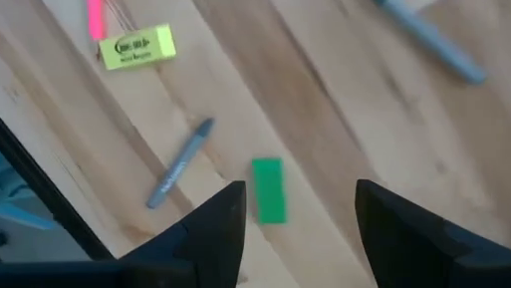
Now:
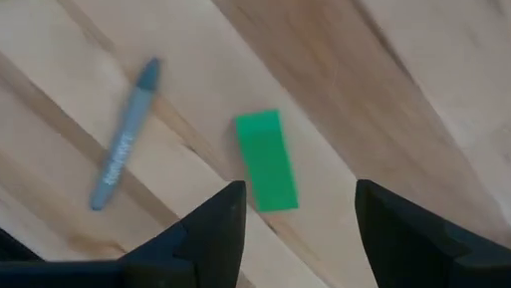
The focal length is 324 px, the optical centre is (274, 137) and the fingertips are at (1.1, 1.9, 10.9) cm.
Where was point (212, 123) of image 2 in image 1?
[238, 161]
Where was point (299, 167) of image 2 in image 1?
[289, 196]
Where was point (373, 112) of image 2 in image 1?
[338, 168]
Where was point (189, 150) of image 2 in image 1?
[220, 177]
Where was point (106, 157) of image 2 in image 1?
[165, 175]
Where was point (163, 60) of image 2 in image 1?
[215, 119]
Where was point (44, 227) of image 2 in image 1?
[109, 217]
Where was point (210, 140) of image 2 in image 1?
[234, 171]
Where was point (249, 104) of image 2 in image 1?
[262, 152]
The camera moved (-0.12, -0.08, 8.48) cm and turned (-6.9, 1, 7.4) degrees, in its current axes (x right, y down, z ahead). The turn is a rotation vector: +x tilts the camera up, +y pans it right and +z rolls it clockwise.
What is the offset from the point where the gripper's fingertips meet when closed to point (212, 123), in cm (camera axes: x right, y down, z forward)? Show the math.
Match in image 1: (238, 161)
Lens distortion: small
With the camera's turn undone = (238, 161) rotated by (6.9, -1, -7.4) degrees = (233, 127)
Parallax in x = 233 - 212 = 21 px
Pixels from centre = 233 - 274 = -41 px
Depth = (focal length * move right - pixels from centre * move ahead) / parallax = (324 * (-0.12) - (-41) * 8.48) / 21 = (-38.88 - (-347.68)) / 21 = 308.8 / 21 = 14.7 cm
Right of the camera = (x - centre x) * depth / focal length = (212 - 274) * 14.7 / 324 = -2.8 cm
Down from the camera = (y - centre y) * depth / focal length = (123 - 137) * 14.7 / 324 = -0.6 cm
Offset = (right, down, depth) - fingertips = (-2.8, -0.6, 14.7) - (1.1, 1.9, 10.9) = (-3.9, -2.5, 3.8) cm
Between the fingers? no
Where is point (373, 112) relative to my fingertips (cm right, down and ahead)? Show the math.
Match in image 1: (338, 168)
Lens distortion: small
With the camera's turn undone = (338, 168) rotated by (6.9, -1, -7.4) degrees = (333, 121)
Parallax in x = 333 - 373 = -40 px
Pixels from centre = 333 - 274 = 59 px
Depth = (focal length * move right - pixels from centre * move ahead) / parallax = (324 * (-0.12) - 59 * 8.48) / (-40) = (-38.88 - 500.32) / (-40) = -539.2 / (-40) = 13.5 cm
Right of the camera = (x - centre x) * depth / focal length = (373 - 274) * 13.5 / 324 = 4.1 cm
Down from the camera = (y - centre y) * depth / focal length = (112 - 137) * 13.5 / 324 = -1.0 cm
Offset = (right, down, depth) - fingertips = (4.1, -1.0, 13.5) - (1.1, 1.9, 10.9) = (3.0, -2.9, 2.6) cm
Between the fingers? no
